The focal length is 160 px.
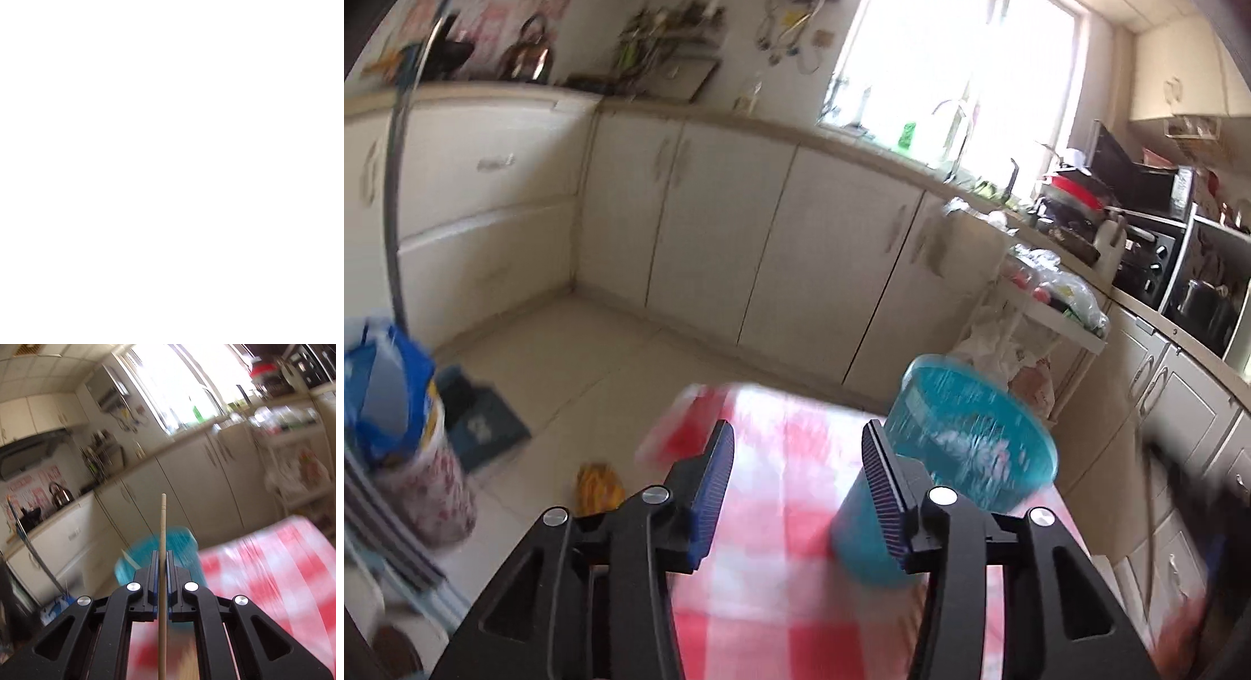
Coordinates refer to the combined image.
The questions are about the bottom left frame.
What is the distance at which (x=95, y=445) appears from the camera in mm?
1634

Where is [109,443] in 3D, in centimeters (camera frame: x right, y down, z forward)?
(-65.3, -77.7, 158.4)

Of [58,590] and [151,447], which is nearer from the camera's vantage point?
[58,590]

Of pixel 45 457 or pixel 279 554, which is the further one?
pixel 45 457

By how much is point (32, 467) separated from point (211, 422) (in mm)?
1877

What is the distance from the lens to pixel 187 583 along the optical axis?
8.1 centimetres

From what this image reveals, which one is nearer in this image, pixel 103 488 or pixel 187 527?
pixel 187 527

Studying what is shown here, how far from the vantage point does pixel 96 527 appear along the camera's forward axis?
134.1 centimetres

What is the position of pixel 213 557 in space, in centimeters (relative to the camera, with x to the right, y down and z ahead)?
(12.1, 11.8, 39.7)

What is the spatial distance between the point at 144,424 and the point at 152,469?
73.1cm

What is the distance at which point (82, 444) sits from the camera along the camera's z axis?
175.2cm

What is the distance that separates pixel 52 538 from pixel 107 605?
124.7 cm

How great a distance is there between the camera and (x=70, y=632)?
0.135ft

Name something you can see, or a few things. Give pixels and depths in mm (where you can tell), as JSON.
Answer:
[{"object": "teal cup", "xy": [182, 540], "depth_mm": 250}, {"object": "thin wooden chopstick", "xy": [163, 522]}, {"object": "checked cloth", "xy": [291, 577], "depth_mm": 213}]

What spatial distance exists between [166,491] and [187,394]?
102.2 centimetres

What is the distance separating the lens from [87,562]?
116.2 centimetres

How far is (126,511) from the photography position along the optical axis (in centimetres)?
136.1

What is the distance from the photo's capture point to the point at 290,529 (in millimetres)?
312
